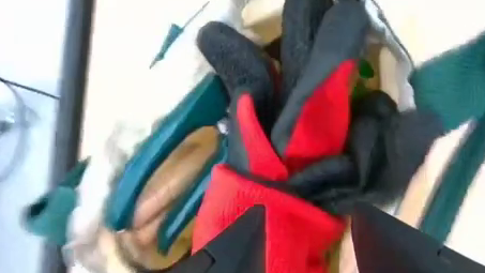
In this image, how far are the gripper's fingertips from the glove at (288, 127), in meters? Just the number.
0.038

